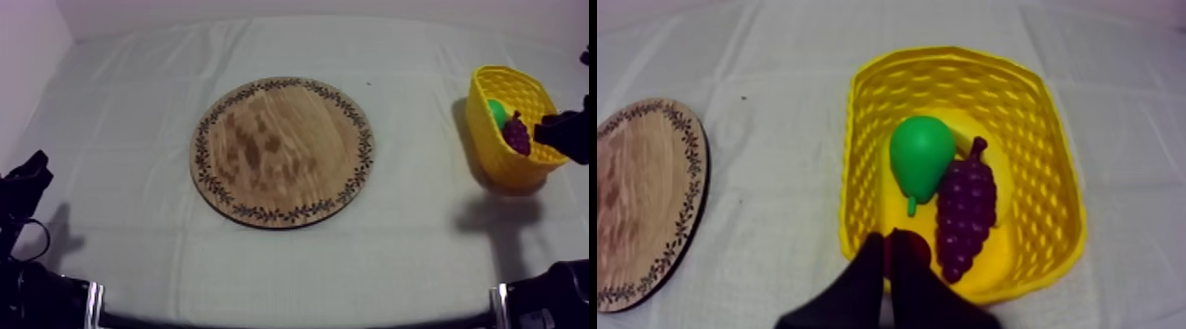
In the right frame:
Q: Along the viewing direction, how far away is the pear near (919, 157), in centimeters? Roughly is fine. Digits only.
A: 31
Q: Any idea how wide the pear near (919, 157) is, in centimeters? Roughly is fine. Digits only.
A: 6
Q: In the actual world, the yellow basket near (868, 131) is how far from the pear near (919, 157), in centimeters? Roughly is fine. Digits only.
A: 5
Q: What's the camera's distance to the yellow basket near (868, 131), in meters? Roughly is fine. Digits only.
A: 0.31
